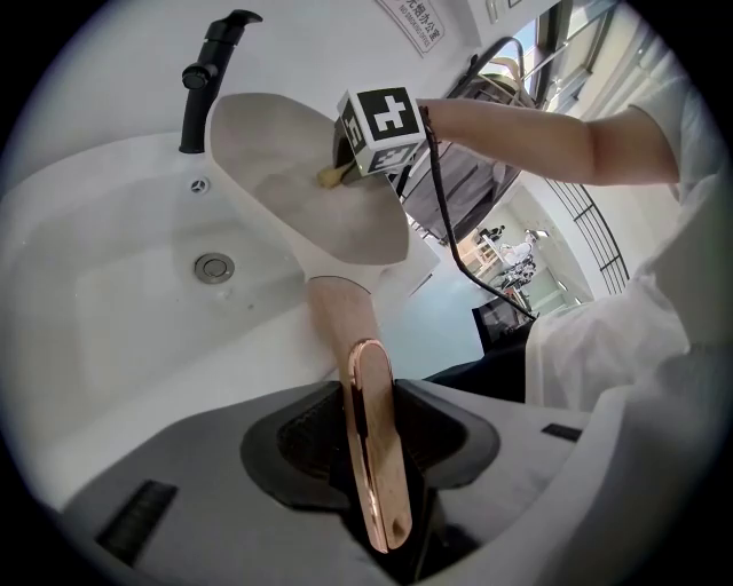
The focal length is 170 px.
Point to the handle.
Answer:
[363, 390]

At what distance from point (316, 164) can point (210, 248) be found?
0.236 m

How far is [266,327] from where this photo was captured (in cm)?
19.8

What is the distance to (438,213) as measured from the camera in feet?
2.279

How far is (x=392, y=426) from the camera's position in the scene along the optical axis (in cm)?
8.3

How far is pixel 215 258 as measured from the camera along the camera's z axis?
8.67 inches

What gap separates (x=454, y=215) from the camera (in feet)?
2.162

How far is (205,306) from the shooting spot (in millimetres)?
181

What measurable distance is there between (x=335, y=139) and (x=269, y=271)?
9.46 inches

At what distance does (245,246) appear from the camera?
258 mm

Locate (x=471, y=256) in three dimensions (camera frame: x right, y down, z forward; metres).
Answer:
(1.953, -0.731, 2.896)

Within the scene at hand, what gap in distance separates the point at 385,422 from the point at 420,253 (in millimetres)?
315

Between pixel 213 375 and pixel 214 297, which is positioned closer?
pixel 213 375

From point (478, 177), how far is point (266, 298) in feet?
2.671

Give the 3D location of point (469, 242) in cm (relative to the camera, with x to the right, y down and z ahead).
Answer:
(191.0, -101.0, 287.2)

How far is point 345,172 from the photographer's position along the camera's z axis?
0.266 m

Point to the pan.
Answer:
(308, 183)

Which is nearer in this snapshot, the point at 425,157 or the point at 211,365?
the point at 211,365

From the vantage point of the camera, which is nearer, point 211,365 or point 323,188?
point 211,365
